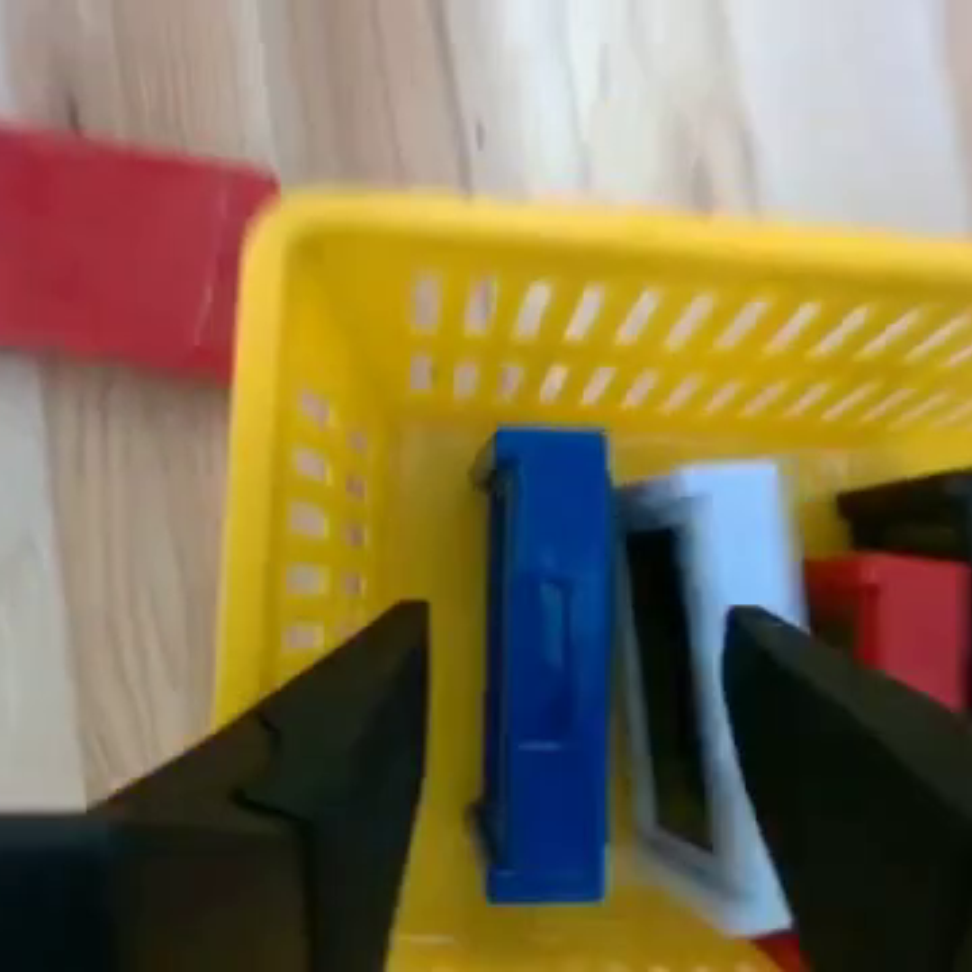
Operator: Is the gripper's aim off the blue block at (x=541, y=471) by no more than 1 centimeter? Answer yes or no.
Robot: no
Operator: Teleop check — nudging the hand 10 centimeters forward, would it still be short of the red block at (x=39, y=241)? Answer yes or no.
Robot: no
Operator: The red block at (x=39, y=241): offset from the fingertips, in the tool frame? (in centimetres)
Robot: left: 8.1 centimeters; up: 4.5 centimeters; forward: 4.1 centimeters
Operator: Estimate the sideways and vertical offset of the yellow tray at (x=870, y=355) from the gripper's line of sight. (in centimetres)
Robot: right: 4.2 centimeters; up: 3.1 centimeters
